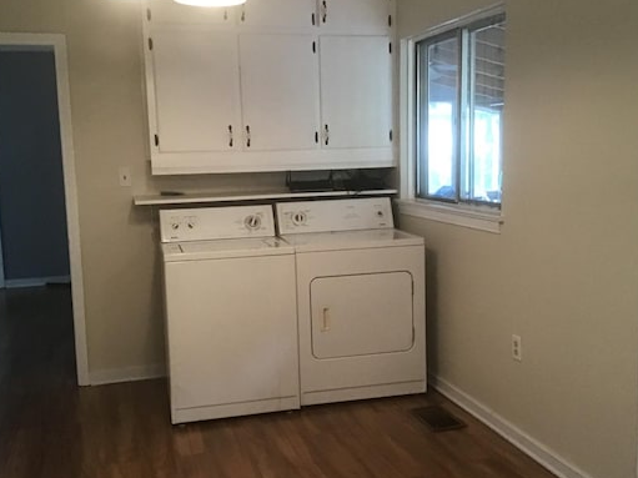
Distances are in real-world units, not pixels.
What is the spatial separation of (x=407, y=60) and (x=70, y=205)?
6.89 ft

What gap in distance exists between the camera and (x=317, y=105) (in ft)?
12.8

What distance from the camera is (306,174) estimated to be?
4241mm

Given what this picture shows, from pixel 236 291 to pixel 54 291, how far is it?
4.17 metres

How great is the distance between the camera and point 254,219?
3.91 m

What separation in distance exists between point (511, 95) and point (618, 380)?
4.13 feet

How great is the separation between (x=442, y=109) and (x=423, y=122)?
232 millimetres

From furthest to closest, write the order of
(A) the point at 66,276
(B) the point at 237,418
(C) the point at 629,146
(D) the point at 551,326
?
(A) the point at 66,276 → (B) the point at 237,418 → (D) the point at 551,326 → (C) the point at 629,146

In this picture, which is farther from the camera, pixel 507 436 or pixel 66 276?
pixel 66 276

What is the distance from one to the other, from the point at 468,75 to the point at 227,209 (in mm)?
1485

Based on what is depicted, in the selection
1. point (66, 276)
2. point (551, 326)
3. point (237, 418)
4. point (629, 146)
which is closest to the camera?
point (629, 146)

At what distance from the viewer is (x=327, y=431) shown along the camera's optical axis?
129 inches

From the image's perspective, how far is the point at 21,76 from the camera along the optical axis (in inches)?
276

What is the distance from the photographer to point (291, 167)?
12.8ft

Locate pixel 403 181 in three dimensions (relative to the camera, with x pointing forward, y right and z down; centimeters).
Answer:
(410, 50, -34)

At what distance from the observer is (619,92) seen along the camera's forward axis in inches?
92.4

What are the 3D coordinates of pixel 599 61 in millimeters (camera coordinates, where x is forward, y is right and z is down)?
(2433, 985, -622)

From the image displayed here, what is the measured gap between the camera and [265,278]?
344 cm

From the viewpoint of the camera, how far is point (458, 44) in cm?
354

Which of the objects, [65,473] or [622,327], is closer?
[622,327]

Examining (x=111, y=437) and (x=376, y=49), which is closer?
(x=111, y=437)

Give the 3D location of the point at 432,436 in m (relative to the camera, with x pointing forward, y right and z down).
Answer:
(3.20, 0.53, 0.92)

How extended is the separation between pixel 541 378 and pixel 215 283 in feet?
5.10
